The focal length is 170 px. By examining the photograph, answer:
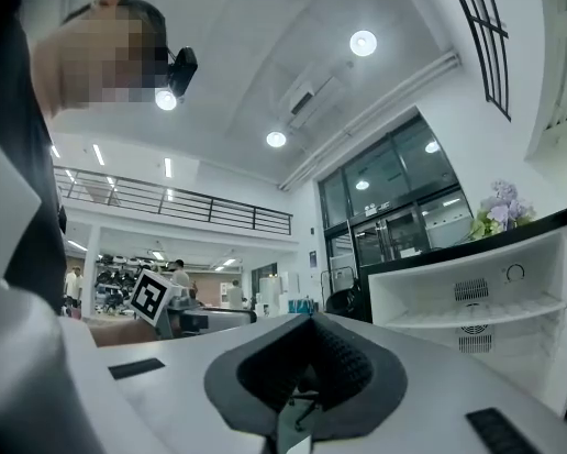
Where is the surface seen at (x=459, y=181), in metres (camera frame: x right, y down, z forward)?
(2.781, -0.779, 1.744)

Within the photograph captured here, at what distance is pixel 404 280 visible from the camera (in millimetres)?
362

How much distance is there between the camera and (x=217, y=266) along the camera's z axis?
17.759 ft

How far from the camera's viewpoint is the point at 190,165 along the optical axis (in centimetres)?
453.8

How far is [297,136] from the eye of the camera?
4393 millimetres

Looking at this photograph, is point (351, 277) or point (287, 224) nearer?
point (351, 277)

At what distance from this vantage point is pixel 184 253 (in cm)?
452.5

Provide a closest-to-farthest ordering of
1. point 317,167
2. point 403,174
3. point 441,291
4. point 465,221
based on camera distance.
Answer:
point 441,291 → point 465,221 → point 403,174 → point 317,167

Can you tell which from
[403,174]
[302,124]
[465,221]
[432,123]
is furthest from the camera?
[302,124]

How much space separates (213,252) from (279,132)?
3.747 meters

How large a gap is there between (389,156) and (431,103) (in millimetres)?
1516

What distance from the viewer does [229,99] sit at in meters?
3.368

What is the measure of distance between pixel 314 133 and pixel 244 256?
13.865 feet

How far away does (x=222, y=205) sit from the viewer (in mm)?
4573

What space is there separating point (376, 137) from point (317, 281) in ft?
13.213

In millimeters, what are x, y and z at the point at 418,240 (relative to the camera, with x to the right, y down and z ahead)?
(2556, 238, 2549)

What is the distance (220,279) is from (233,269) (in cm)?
57.2

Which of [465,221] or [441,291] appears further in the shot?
[465,221]

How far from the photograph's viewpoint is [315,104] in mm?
3362

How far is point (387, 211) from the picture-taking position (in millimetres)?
3168

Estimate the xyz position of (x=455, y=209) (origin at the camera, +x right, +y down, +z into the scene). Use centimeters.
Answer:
(295.4, -34.8, 197.9)

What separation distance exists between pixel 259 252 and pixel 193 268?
2.197 meters

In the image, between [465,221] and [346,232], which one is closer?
[465,221]
